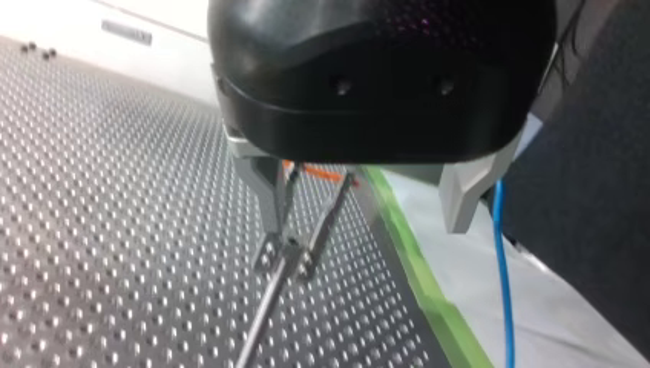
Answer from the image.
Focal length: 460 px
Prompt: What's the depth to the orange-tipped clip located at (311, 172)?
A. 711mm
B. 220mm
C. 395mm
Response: A. 711mm

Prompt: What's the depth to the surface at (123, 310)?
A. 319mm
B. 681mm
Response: A. 319mm

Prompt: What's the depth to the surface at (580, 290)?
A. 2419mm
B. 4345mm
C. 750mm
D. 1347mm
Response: C. 750mm

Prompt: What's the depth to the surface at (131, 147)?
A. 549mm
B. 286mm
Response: A. 549mm

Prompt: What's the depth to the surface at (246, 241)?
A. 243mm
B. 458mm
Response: B. 458mm

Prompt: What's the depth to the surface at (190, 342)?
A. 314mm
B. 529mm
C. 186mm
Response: A. 314mm

